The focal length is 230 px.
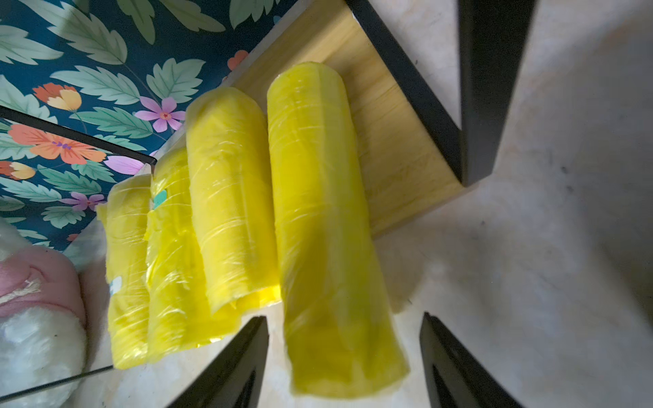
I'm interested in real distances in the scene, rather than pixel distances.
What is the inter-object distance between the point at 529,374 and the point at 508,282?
0.112 ft

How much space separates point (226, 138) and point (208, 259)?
0.223 feet

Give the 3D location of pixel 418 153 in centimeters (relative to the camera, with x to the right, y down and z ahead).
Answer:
(4.5, -2.4, 12.8)

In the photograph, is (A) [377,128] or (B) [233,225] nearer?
(B) [233,225]

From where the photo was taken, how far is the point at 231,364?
0.227 feet

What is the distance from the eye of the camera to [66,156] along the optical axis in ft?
1.08

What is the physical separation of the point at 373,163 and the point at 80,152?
0.44 m

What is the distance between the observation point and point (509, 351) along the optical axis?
3.89 inches

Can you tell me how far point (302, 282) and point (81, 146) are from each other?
429mm

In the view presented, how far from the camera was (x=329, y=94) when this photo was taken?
0.13 metres

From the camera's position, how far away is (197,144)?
148 mm

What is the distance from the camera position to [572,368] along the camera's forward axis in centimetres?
8.9

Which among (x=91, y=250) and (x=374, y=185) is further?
(x=91, y=250)

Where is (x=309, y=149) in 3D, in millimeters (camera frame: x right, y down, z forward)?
(-14, -23, 114)

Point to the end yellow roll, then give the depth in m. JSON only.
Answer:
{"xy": [318, 211], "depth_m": 0.102}

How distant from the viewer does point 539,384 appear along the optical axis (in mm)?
92

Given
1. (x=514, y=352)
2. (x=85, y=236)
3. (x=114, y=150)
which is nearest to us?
(x=514, y=352)

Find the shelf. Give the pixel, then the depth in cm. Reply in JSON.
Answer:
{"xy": [388, 141], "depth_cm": 13.8}

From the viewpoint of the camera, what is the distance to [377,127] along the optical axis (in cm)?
14.3
